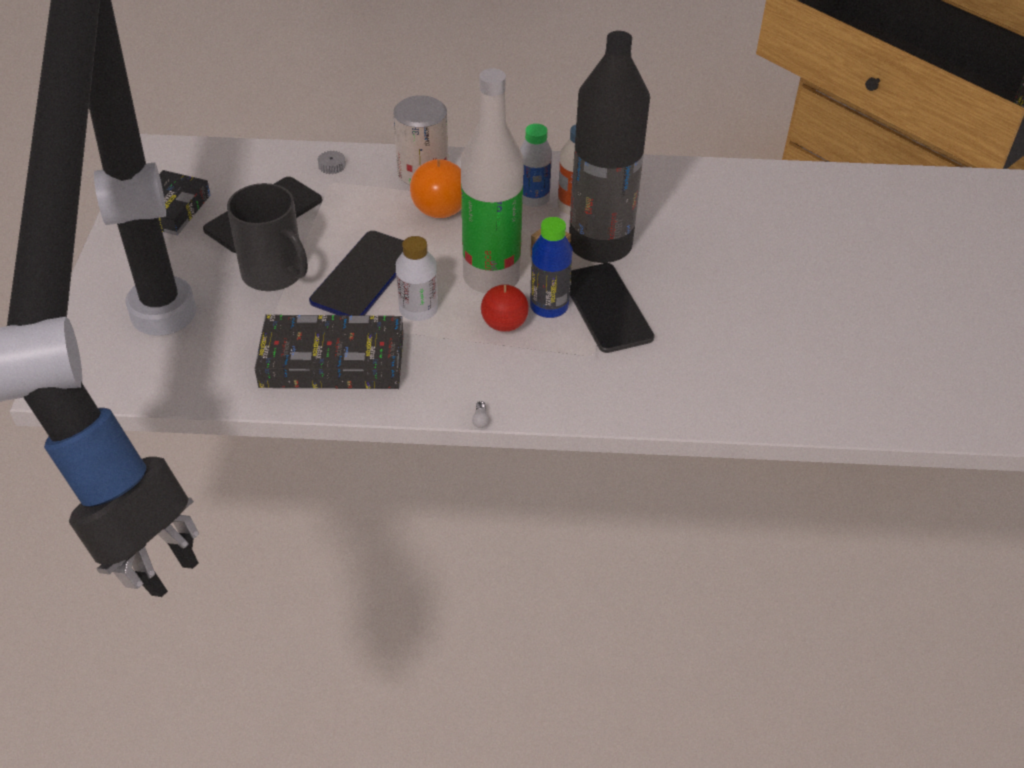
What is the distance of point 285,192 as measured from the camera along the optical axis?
4.904ft

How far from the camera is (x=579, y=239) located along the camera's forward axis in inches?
61.54

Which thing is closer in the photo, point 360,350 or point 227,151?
point 360,350

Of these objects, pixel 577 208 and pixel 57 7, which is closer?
pixel 57 7

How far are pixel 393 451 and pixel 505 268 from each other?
1034 mm

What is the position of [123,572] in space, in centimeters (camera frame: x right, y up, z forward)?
(-35.0, -17.0, 105.9)

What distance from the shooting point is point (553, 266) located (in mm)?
1438

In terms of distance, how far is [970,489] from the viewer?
2424 mm

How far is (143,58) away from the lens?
347.2 cm

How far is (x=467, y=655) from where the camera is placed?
2144 mm

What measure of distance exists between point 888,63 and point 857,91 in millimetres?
102

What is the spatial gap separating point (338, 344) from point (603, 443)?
0.34 metres

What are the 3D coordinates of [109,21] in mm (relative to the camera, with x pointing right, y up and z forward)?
(-436, 393, 1277)

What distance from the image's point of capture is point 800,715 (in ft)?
6.80

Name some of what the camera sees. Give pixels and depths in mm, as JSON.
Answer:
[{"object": "bottle", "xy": [536, 166], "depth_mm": 1603}]

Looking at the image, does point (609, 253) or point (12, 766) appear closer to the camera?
point (609, 253)

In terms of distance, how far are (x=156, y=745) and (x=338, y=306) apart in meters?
0.97

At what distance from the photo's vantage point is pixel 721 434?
1374 millimetres
